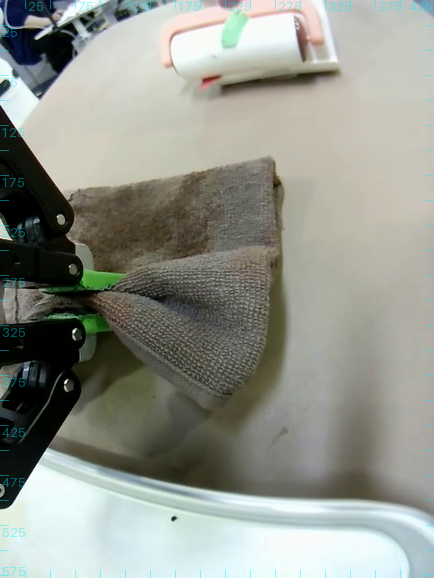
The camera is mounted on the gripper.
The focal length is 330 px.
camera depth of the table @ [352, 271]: 0.15 m
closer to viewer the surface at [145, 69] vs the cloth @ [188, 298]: The cloth @ [188, 298]
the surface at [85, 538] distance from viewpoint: 0.13 m
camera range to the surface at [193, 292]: 0.12 m
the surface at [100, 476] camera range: 0.11 m
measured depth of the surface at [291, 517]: 0.10 m
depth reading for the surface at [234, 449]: 0.13 m
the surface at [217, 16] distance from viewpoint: 0.20 m
